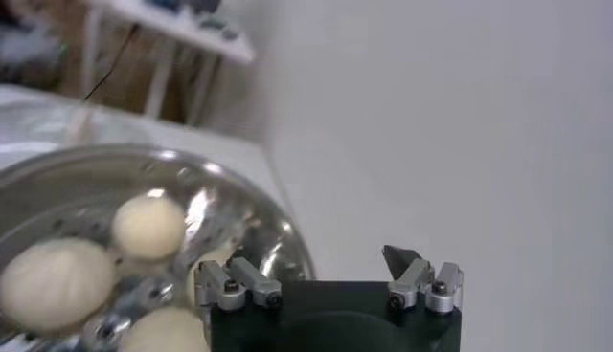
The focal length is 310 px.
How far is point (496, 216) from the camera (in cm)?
37.4
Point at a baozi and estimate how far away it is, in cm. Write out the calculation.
Pixel: (147, 227)
Endpoints: (145, 260), (151, 196)
Apparent span = √((151 - 145)² + (260 - 196)²) = 64 px
True span ≈ 6.8 cm
Depth = focal length · true span / apparent span = 310 · 6.8 / 64 = 32.9 cm
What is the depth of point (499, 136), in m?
0.385
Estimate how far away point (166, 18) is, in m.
0.804
